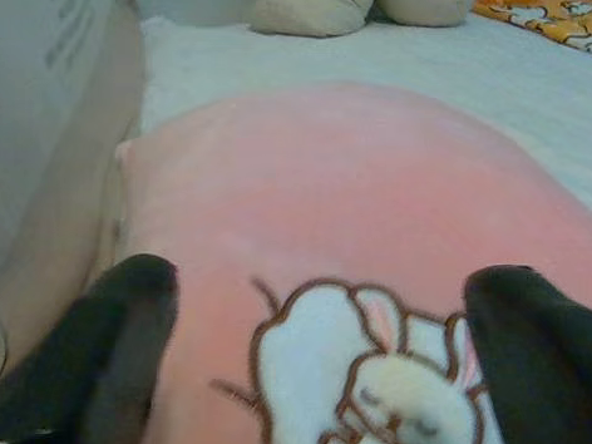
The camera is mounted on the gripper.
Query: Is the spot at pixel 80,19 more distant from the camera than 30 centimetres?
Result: Yes
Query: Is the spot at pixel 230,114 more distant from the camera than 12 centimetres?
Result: Yes
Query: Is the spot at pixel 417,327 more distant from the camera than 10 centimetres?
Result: Yes
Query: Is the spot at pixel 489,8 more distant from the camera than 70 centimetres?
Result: Yes
